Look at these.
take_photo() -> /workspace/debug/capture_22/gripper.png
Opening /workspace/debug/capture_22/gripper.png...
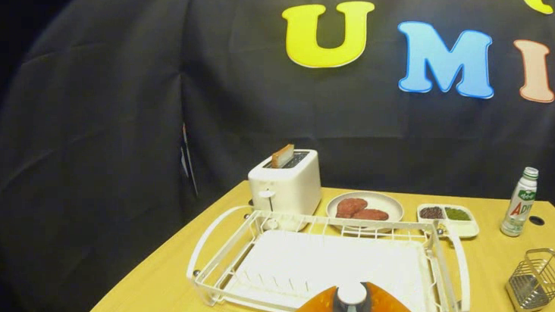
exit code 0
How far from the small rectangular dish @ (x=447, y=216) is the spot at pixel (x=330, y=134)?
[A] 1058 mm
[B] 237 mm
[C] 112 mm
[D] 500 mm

D

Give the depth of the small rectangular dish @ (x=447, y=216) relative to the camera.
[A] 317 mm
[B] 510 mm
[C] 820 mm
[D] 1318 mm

B

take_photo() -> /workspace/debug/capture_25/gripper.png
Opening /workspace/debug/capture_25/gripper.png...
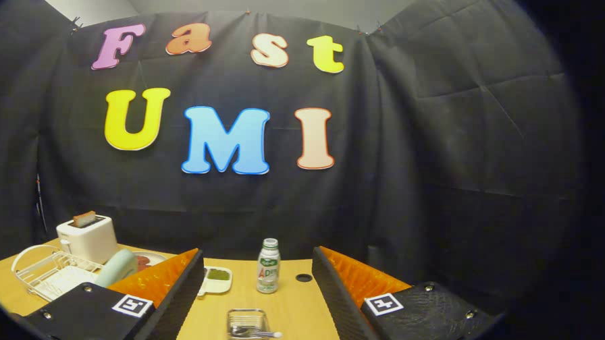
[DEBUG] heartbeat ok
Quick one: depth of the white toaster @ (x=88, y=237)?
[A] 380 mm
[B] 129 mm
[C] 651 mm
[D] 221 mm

A

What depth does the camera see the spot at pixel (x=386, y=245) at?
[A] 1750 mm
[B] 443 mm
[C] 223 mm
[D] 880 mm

D

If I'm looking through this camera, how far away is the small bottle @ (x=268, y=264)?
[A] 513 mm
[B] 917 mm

A

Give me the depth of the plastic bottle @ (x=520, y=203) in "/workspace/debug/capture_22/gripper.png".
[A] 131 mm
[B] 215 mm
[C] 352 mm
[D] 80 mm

C

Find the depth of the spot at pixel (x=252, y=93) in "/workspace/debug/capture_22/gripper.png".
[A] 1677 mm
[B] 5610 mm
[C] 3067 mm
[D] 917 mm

D

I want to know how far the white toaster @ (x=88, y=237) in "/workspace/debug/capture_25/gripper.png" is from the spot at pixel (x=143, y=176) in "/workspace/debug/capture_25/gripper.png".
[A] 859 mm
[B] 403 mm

B

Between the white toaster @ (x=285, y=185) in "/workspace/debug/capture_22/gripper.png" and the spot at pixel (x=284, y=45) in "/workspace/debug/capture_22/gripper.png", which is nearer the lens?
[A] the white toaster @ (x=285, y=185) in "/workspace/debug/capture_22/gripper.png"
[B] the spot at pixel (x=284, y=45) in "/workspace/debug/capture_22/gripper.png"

A

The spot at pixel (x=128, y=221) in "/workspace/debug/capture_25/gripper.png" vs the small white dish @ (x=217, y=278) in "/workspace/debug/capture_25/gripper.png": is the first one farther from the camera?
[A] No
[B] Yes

B

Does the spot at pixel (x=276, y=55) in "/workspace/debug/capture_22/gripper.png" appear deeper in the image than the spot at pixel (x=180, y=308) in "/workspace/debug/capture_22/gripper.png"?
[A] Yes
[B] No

A

